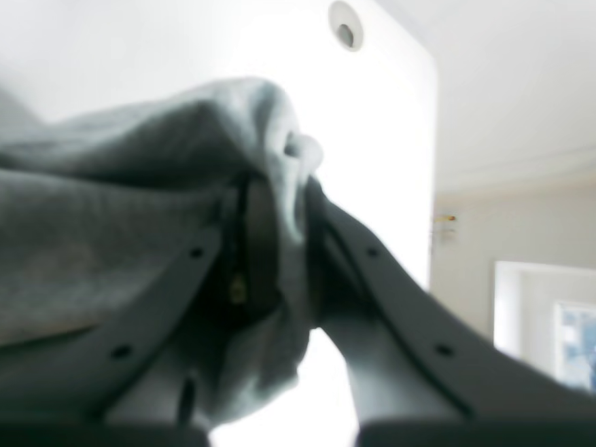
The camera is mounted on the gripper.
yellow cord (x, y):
No yellow cord visible
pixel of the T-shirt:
(x=74, y=245)
